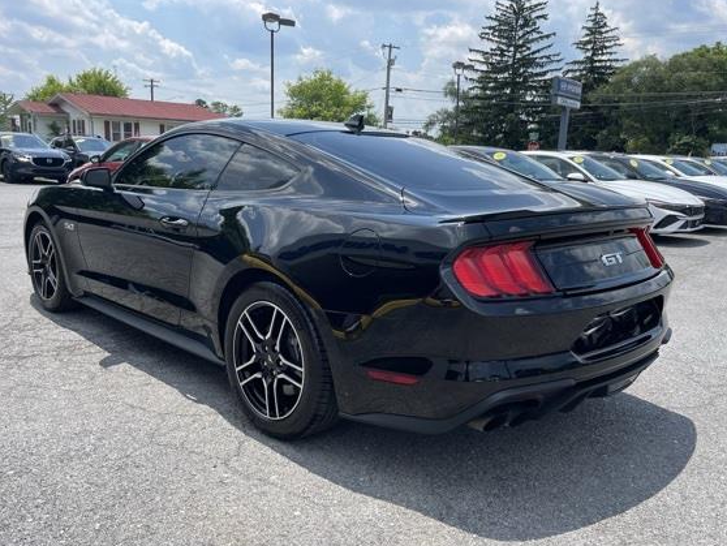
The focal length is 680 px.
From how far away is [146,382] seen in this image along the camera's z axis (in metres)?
3.96

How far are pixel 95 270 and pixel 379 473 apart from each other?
2652mm

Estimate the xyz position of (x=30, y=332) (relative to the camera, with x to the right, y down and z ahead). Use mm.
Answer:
(-2369, 426, 4792)

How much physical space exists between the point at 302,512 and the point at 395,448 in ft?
2.37

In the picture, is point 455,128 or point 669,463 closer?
point 669,463

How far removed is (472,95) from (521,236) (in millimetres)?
64990

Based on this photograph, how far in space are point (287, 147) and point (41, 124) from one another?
2728 inches

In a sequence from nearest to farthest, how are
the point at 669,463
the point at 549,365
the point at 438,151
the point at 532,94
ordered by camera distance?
the point at 549,365
the point at 669,463
the point at 438,151
the point at 532,94

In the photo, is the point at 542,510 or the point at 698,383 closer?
the point at 542,510

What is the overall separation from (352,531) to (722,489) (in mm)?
1659

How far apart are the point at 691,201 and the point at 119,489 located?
10650 mm

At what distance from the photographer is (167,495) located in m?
2.74

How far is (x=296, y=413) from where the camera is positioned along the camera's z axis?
10.2 ft

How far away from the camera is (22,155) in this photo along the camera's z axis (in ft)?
66.0

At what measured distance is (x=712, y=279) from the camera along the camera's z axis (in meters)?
8.15

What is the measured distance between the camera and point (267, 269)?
3159 mm

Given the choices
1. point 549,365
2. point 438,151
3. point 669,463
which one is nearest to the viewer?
point 549,365

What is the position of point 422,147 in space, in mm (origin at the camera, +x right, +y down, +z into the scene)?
(350, -739, 4043)

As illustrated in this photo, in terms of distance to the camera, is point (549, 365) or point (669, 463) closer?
point (549, 365)

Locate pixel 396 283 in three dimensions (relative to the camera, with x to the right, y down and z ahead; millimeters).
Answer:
(132, 42, 2709)

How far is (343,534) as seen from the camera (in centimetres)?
252

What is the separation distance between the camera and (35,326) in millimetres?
4944

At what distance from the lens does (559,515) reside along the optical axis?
8.90ft
